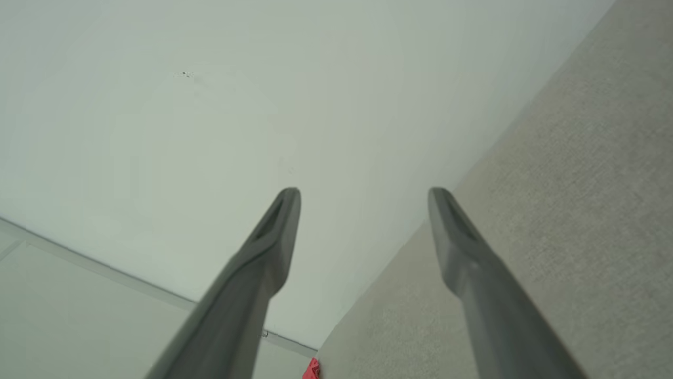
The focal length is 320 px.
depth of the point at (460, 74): 54.2 cm.
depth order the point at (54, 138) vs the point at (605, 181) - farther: The point at (54, 138).
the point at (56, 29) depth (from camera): 65.4 cm.
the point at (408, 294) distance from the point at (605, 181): 27.5 cm.
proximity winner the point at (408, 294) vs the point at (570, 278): The point at (570, 278).
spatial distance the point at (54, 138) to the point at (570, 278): 107.6 cm.
